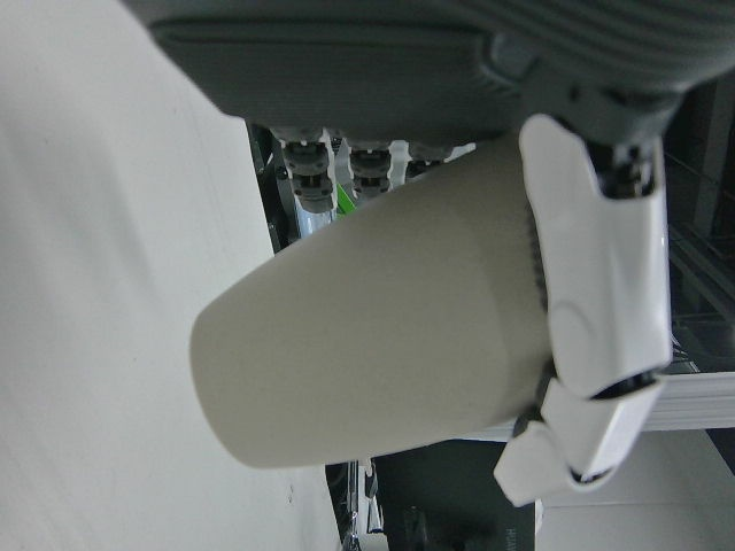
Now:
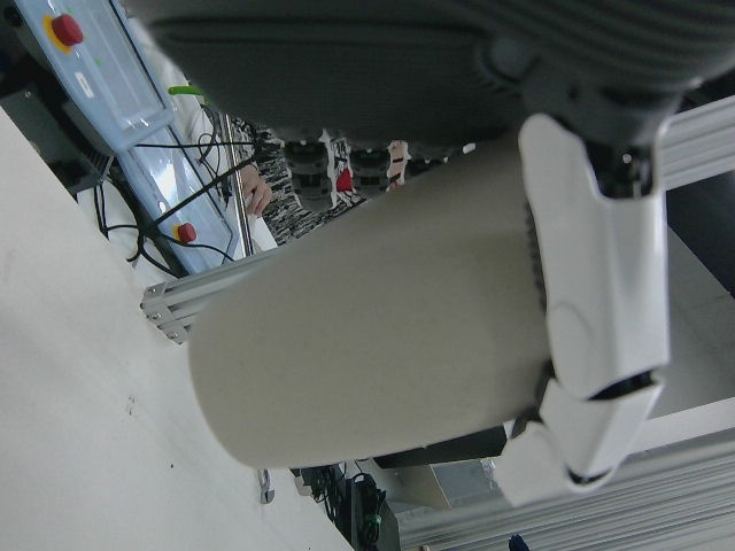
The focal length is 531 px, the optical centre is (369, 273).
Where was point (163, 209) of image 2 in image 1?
hidden
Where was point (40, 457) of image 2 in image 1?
[253, 532]
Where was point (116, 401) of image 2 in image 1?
[286, 492]
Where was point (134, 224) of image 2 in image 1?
hidden
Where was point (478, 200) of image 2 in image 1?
moved
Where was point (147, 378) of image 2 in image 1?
[299, 475]
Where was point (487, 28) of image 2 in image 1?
on the gripper
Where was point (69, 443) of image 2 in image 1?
[264, 524]
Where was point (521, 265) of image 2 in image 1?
moved
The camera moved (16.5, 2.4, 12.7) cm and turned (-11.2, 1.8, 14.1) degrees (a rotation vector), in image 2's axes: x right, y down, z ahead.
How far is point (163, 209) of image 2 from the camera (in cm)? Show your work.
Match in image 1: hidden, so can't triangulate
Depth by eye ≈ 75.7 cm
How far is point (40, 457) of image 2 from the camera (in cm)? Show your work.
Match in image 1: (253, 532)
Lens distortion: small
Without the rotation = (253, 532) rotated by (11.2, -1.8, -14.1) degrees = (295, 436)
Disparity in x = 295 − 40 = 255 px
Pixels from centre = 295 − 369 = -74 px
Depth = (focal length × move right − pixels from centre × move ahead) ÷ disparity = (531 × 16.5 − (-74) × 12.7) ÷ 255 = (8761.5 − (-939.8)) ÷ 255 = 9701.3 ÷ 255 = 38.0 cm
